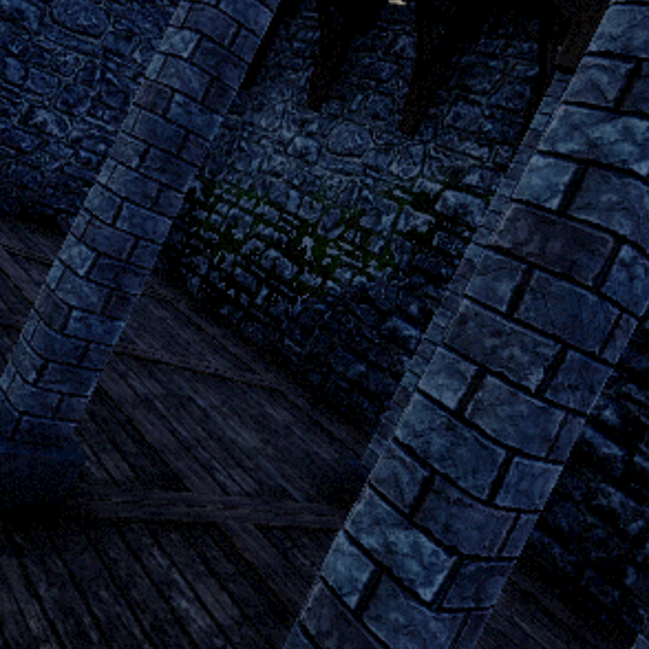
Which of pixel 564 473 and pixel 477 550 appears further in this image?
pixel 564 473

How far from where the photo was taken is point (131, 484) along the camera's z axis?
4.79 metres

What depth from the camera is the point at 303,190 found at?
11.5 meters

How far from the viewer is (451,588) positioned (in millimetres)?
1917

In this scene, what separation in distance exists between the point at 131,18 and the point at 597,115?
461 inches

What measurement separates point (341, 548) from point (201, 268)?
11.1 metres

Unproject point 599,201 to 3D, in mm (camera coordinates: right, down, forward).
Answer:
(711, -324, 1813)

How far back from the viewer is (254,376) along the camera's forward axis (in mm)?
9068

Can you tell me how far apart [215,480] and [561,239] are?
419 centimetres

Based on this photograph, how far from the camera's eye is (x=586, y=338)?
72.9 inches

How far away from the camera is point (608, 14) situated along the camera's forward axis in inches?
75.6

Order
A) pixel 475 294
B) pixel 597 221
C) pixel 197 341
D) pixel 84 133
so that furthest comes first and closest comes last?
pixel 84 133 > pixel 197 341 > pixel 475 294 > pixel 597 221

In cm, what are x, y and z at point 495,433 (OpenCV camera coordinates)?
(44, 27, 188)

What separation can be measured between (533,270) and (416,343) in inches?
286

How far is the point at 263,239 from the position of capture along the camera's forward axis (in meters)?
11.9

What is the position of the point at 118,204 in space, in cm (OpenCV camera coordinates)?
(-105, -63, 354)

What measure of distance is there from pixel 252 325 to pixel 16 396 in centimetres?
791

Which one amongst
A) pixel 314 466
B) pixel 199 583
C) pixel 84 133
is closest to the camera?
pixel 199 583

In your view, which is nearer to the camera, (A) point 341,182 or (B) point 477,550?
(B) point 477,550

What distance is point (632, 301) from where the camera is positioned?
1.93 m

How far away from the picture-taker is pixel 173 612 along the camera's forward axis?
147 inches

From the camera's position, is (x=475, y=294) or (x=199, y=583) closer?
(x=475, y=294)

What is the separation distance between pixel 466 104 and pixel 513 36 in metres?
1.09
